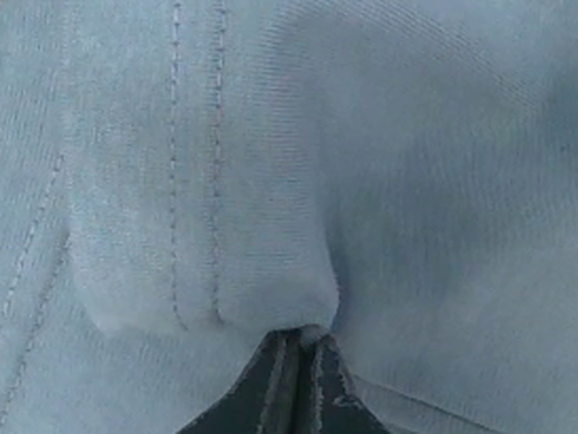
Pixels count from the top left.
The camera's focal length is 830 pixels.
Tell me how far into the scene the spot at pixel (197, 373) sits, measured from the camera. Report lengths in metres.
Depth: 0.157 metres.
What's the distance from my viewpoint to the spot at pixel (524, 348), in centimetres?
The depth is 15.7 centimetres.
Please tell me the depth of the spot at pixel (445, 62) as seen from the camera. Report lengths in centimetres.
That's 14.6 centimetres.
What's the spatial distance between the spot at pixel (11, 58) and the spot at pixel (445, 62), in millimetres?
About 77 millimetres, straight-line.
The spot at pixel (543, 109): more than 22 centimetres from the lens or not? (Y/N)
N
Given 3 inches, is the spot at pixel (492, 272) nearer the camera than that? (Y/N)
N
